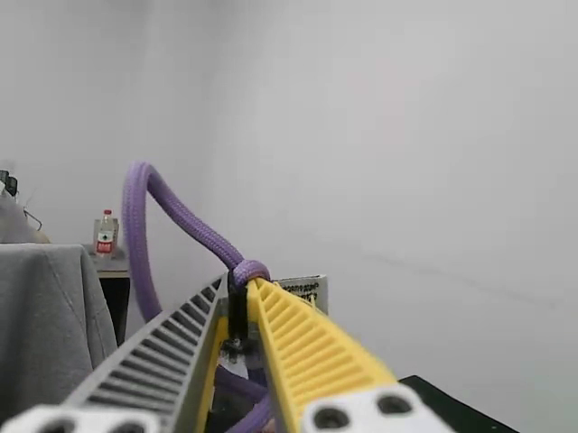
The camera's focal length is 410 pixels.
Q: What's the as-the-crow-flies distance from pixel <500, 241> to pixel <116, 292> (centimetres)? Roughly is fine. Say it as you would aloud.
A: One hundred fifty-nine centimetres.
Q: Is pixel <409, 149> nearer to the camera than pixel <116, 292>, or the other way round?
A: Pixel <409, 149>.
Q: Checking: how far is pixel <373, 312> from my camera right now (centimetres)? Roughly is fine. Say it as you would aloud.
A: Ninety-two centimetres.
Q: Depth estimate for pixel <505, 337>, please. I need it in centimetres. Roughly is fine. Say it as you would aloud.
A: Sixty-nine centimetres.
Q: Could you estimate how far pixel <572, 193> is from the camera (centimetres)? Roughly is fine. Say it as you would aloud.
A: Sixty-three centimetres.
